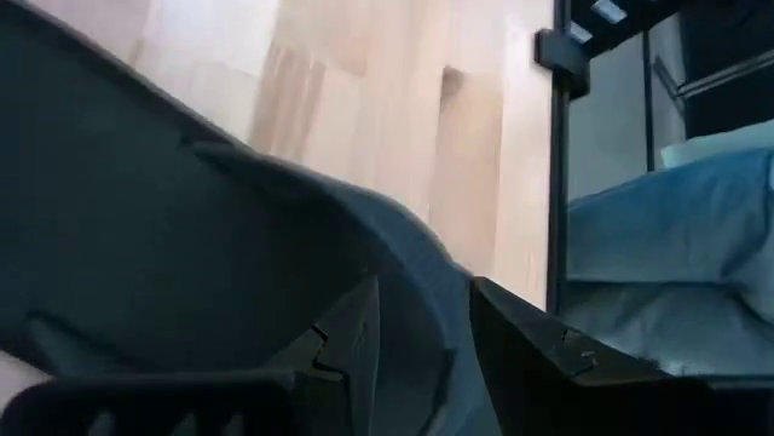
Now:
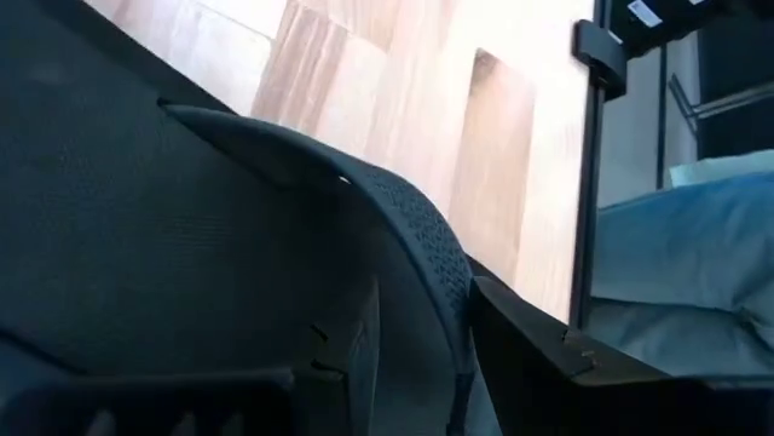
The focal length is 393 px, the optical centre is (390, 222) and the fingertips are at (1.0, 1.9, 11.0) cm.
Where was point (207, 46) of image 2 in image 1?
[204, 86]
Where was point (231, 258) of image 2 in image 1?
[238, 270]
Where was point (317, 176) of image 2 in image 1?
[307, 192]
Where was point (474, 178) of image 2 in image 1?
[450, 183]
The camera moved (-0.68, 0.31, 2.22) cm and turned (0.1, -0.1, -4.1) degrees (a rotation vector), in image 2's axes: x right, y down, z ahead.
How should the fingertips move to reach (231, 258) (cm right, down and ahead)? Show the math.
In image 1: (238, 270)
Lens distortion: small
Without the rotation = (238, 270) rotated by (-0.1, 0.1, 4.1) degrees = (236, 260)
Disparity in x = 236 - 231 = 5 px, too small to triangulate
Depth ≈ 13.0 cm
Right of the camera = (x - centre x) * depth / focal length = (231 - 390) * 13.0 / 393 = -5.3 cm
Down from the camera = (y - centre y) * depth / focal length = (258 - 222) * 13.0 / 393 = 1.2 cm
Offset = (right, down, depth) - fingertips = (-5.3, 1.2, 13.0) - (1.0, 1.9, 11.0) = (-6.3, -0.7, 2.0) cm
Between the fingers? no
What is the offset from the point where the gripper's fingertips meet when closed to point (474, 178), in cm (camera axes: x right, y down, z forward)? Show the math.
In image 1: (450, 183)
Lens distortion: small
Without the rotation = (450, 183) rotated by (-0.1, 0.1, 4.1) degrees = (453, 188)
Disparity in x = 453 - 474 = -21 px
Pixels from centre = 453 - 390 = 63 px
Depth = (focal length * move right - pixels from centre * move ahead) / disparity = (393 * (-0.68) - 63 * 2.22) / (-21) = (-267.24 - 139.86) / (-21) = -407.1 / (-21) = 19.4 cm
Right of the camera = (x - centre x) * depth / focal length = (474 - 390) * 19.4 / 393 = 4.1 cm
Down from the camera = (y - centre y) * depth / focal length = (178 - 222) * 19.4 / 393 = -2.2 cm
Offset = (right, down, depth) - fingertips = (4.1, -2.2, 19.4) - (1.0, 1.9, 11.0) = (3.1, -4.1, 8.4) cm
Between the fingers? no
